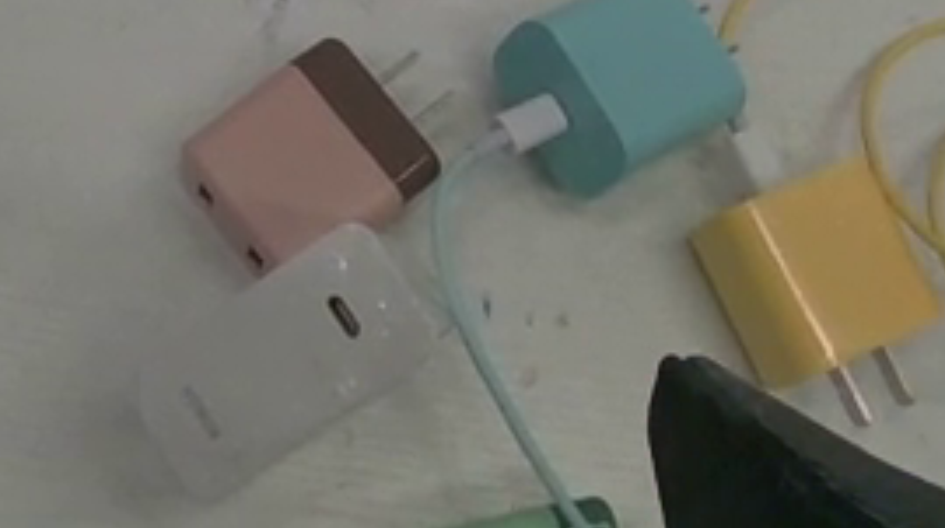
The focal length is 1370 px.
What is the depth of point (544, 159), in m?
0.33
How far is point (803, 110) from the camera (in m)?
0.34
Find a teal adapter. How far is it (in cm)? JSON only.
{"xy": [638, 71], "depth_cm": 30.5}
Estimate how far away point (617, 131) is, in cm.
29.8
